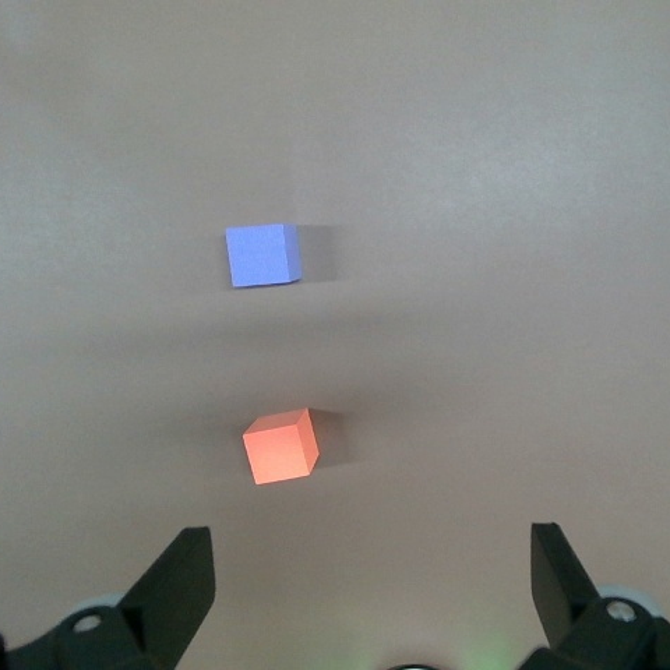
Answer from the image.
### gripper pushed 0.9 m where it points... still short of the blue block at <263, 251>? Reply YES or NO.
NO.

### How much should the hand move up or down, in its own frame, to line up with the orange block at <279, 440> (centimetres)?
down: 10.0

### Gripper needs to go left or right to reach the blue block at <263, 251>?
left

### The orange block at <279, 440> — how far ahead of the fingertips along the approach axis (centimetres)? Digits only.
41.3

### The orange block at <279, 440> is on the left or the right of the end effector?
left

